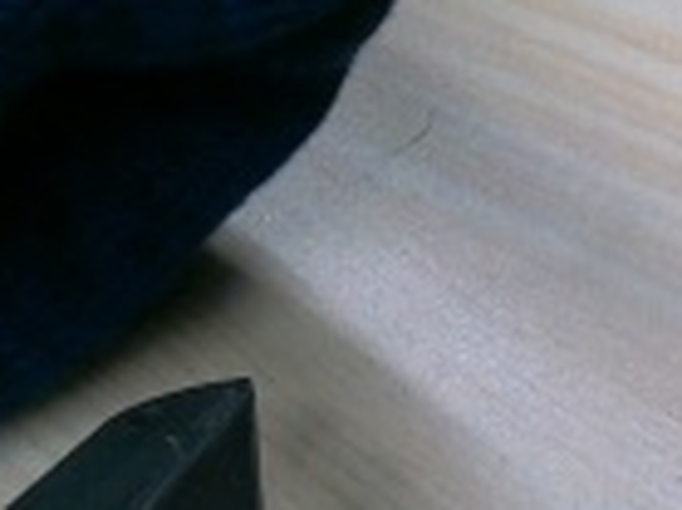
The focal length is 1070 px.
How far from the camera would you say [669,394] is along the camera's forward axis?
10.9 centimetres

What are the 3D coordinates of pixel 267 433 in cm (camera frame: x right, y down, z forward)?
(-0.7, 1.9, 11.5)

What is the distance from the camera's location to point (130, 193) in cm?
12.5

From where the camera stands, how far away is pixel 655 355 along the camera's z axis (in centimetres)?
11.1

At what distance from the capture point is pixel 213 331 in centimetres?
12.4

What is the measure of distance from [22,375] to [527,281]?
5.6 cm

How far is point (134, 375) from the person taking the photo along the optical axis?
12.2cm

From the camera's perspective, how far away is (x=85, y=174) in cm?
12.7

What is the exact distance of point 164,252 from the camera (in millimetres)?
125

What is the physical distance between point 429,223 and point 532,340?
20mm

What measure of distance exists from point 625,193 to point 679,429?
0.031m

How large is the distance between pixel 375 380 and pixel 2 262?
45 millimetres

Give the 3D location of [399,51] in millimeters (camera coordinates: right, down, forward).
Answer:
(8, -26, 143)

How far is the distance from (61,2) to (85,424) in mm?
42

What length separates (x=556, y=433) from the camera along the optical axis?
0.108 meters

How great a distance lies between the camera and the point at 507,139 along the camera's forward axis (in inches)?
5.18

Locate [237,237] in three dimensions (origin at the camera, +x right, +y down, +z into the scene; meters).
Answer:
(-0.011, -0.002, 0.130)
